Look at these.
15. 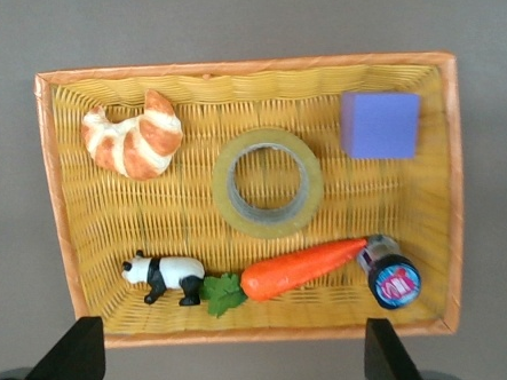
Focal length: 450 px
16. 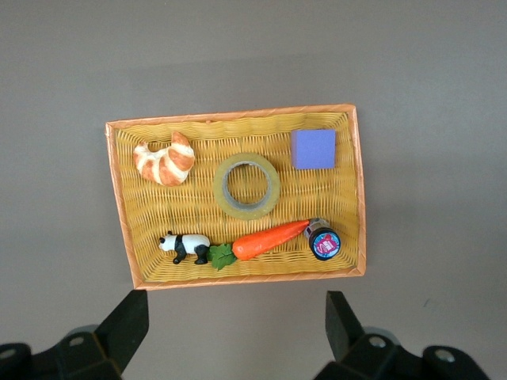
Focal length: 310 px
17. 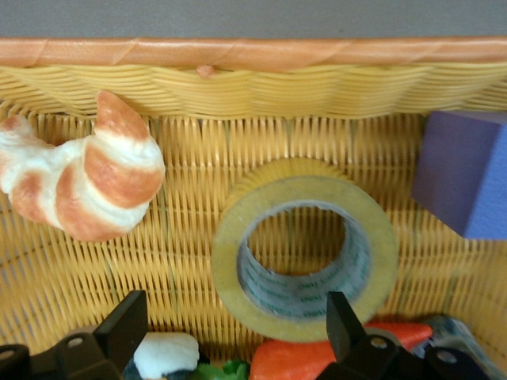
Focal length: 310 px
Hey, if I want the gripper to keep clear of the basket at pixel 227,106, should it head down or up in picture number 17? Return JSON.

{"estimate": "down"}

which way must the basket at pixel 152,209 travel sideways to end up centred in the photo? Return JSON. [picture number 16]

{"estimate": "right"}

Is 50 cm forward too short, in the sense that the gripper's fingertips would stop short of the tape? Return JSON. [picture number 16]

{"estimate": false}

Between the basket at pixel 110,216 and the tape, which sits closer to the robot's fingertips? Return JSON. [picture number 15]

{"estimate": "tape"}

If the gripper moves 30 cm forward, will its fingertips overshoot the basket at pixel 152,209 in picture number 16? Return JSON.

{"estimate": false}

